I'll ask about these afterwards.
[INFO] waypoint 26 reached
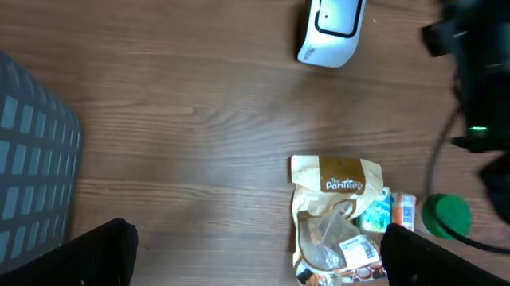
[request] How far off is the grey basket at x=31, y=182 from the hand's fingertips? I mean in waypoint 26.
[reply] 26 centimeters
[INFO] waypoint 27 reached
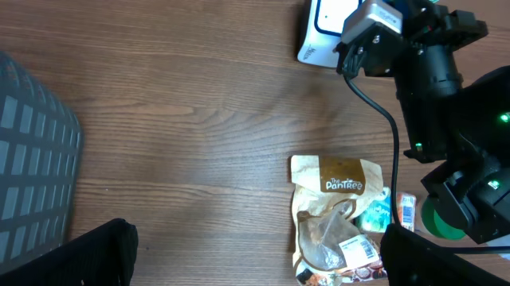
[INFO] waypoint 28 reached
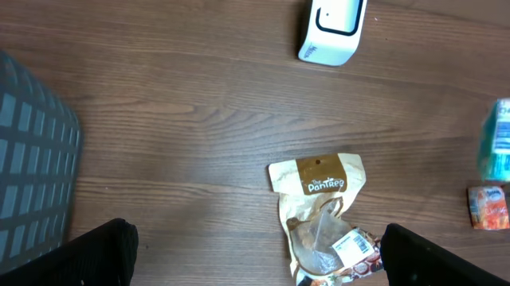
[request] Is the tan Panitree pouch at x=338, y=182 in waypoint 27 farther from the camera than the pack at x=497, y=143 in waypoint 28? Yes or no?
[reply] yes
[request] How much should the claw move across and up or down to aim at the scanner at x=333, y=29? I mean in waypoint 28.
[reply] 12 centimeters right and 6 centimeters up
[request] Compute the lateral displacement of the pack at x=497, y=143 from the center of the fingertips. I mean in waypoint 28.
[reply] 24 centimeters right
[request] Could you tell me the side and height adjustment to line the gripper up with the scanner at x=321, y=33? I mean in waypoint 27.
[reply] 10 centimeters right and 5 centimeters up
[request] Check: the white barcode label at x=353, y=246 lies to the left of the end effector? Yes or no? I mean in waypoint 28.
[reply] no
